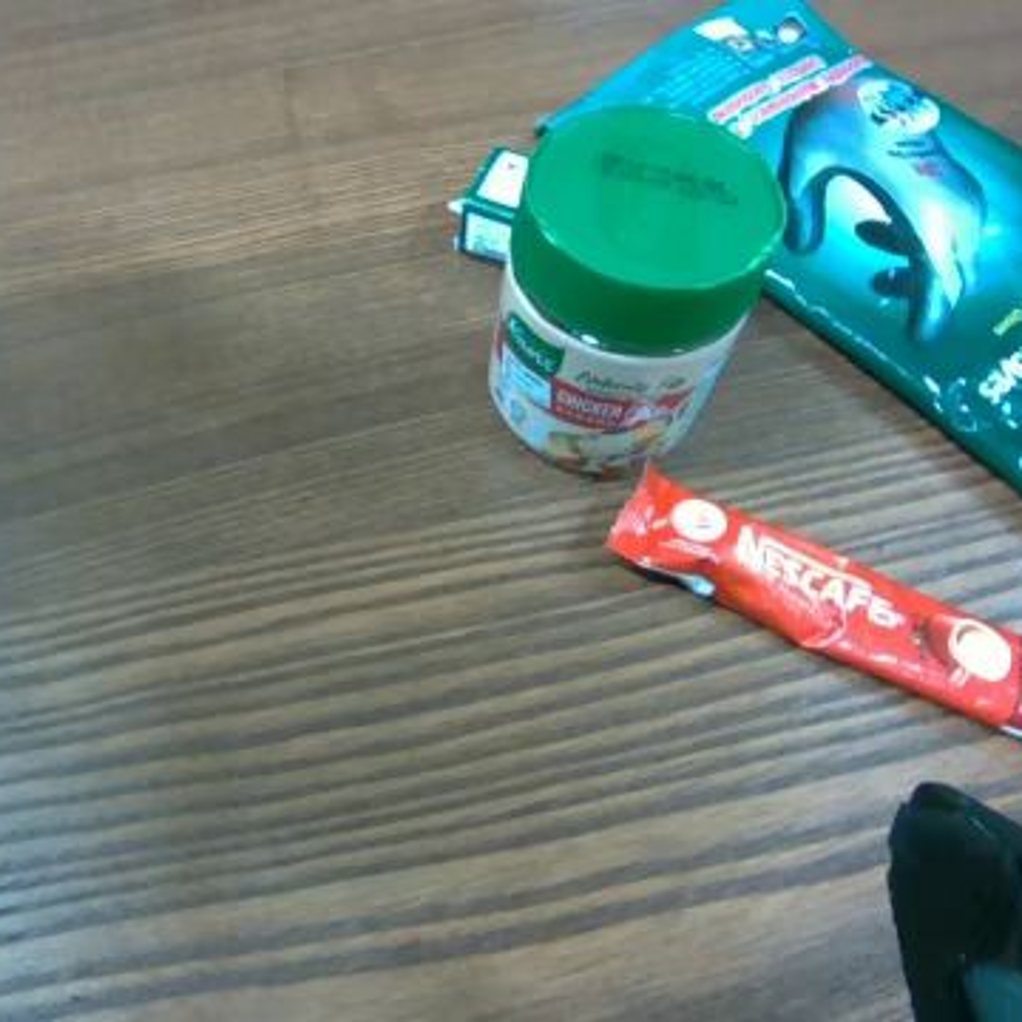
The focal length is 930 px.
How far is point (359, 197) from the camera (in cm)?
34.0
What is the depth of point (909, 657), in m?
0.247
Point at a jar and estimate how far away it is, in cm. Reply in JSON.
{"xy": [651, 217], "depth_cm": 22.4}
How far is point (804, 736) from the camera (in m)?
0.245
